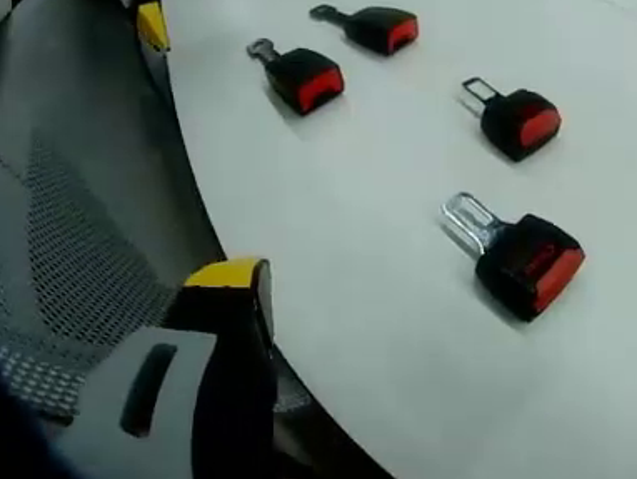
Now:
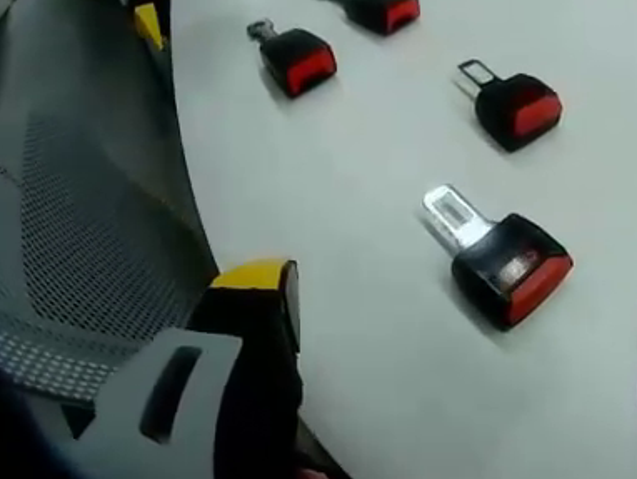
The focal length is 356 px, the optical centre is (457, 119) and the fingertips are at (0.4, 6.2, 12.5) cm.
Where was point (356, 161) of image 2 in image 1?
[369, 175]
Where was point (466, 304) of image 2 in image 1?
[490, 299]
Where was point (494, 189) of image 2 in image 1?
[504, 195]
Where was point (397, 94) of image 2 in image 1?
[404, 111]
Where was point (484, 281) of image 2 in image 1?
[511, 277]
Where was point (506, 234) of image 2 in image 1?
[525, 233]
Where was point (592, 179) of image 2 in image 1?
[594, 183]
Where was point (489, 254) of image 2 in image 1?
[512, 252]
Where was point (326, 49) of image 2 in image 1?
[334, 68]
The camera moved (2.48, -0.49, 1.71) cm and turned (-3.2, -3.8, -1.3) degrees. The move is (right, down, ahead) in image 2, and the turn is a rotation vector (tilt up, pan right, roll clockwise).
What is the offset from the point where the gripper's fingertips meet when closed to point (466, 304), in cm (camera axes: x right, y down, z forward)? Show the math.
Match in image 1: (490, 299)
Lens distortion: large, but it has little effect on this depth
With the camera's turn undone = (490, 299) rotated by (3.2, 3.8, 1.3) degrees = (509, 277)
Parallax in x = 509 − 466 = 43 px
Pixels from centre = 509 − 457 = 52 px
Depth = (focal length × move right − pixels from centre × move ahead) / parallax = (356 × 2.48 − 52 × 1.71) / 43 = (882.88 − 88.92) / 43 = 793.96 / 43 = 18.5 cm
Right of the camera ≈ 0.5 cm
Down from the camera ≈ 10.6 cm
Offset = (right, down, depth) − fingertips = (0.5, 10.6, 18.5) − (0.4, 6.2, 12.5) = (0.1, 4.4, 6.0) cm
Between the fingers? no
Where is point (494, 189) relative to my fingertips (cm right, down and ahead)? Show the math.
Match in image 1: (504, 195)
Lens distortion: small
With the camera's turn undone = (504, 195) rotated by (3.2, 3.8, 1.3) degrees = (526, 176)
Parallax in x = 526 − 494 = 32 px
Pixels from centre = 526 − 457 = 69 px
Depth = (focal length × move right − pixels from centre × move ahead) / parallax = (356 × 2.48 − 69 × 1.71) / 32 = (882.88 − 117.99) / 32 = 764.89 / 32 = 23.9 cm
Right of the camera = (x − centre x) × depth / focal length = (494 − 457) × 23.9 / 356 = 2.5 cm
Down from the camera = (y − centre y) × depth / focal length = (189 − 119) × 23.9 / 356 = 4.7 cm
Offset = (right, down, depth) − fingertips = (2.5, 4.7, 23.9) − (0.4, 6.2, 12.5) = (2.1, -1.5, 11.4) cm
Between the fingers? no
